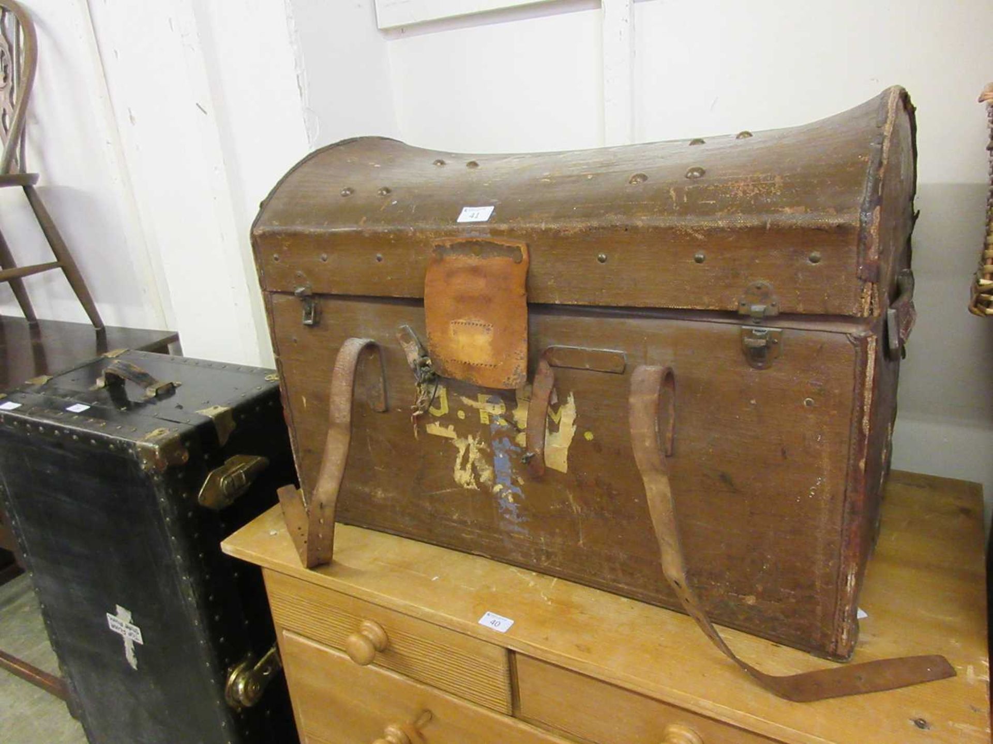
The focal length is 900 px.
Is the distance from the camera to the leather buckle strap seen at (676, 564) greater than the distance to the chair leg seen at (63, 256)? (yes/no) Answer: no
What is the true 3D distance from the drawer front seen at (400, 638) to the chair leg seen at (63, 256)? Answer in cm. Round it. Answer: 154 centimeters
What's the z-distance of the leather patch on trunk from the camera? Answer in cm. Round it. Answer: 107 centimeters
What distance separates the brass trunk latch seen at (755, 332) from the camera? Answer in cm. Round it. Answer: 92 centimeters
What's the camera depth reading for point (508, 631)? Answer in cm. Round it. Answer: 107 centimeters
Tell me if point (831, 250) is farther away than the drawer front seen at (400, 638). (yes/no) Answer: no
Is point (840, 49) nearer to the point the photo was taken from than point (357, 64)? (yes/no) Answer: yes
